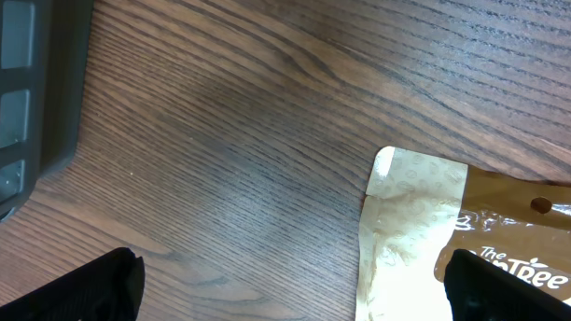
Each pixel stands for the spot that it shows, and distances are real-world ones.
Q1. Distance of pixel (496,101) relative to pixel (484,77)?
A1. 0.013 metres

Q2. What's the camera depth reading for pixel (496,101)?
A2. 0.141 metres

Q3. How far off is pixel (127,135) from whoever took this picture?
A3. 0.187 metres

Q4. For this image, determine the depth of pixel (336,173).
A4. 0.169 metres

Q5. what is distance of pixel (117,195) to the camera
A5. 0.205 metres

